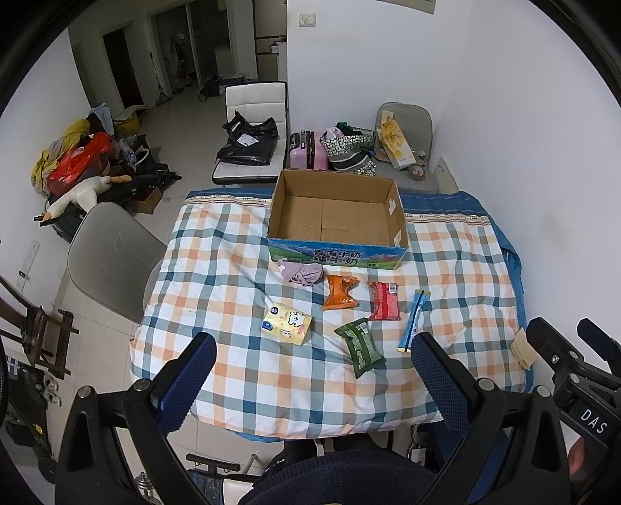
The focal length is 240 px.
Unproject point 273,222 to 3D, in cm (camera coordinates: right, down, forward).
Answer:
(-10.2, -10.6, 59.9)

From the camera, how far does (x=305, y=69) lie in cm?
107.1

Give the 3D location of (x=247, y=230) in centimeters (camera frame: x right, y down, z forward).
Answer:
(-19.3, -9.8, 68.2)

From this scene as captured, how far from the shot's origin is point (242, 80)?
9.674 ft

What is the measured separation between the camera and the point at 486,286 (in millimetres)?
604

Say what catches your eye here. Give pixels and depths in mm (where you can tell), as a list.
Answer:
- beige folded cloth (522,348)
- open cardboard box (338,249): 557 mm
- pink crumpled cloth (302,273): 579 mm
- blue stick packet (413,321): 537 mm
- grey chair (113,256): 700 mm
- pink suitcase (307,150): 1307 mm

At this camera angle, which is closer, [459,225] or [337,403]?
[337,403]

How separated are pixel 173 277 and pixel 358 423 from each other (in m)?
0.610

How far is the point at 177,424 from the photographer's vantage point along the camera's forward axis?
0.217 feet

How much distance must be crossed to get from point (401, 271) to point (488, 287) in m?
0.314

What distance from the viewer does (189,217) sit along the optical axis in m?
0.705

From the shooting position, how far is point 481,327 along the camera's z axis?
555 millimetres

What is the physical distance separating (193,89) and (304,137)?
387.7 centimetres

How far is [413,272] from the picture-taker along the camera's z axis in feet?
2.054

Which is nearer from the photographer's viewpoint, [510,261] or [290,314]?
[290,314]

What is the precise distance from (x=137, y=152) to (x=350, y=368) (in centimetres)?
254.3

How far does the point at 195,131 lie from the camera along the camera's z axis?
7.807 feet

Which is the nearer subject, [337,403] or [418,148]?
[337,403]
